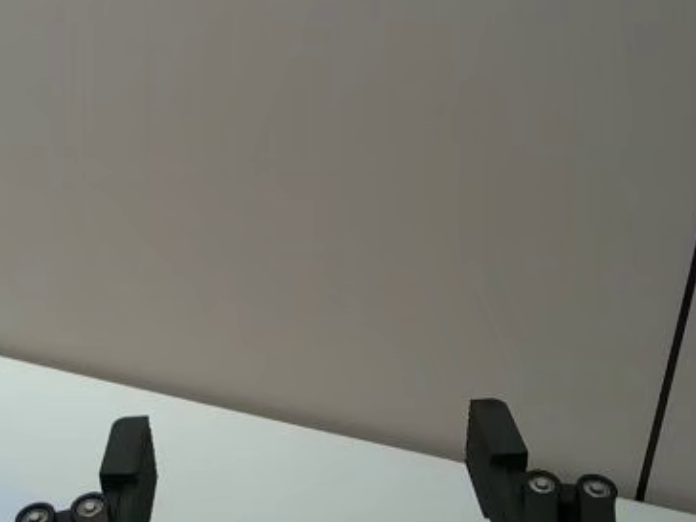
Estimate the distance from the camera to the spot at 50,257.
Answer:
~0.531 meters
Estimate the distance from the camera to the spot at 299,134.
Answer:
~0.462 meters
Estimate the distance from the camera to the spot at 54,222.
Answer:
~0.522 meters
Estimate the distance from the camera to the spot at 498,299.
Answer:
~0.466 meters
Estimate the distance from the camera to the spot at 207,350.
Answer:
~0.524 meters
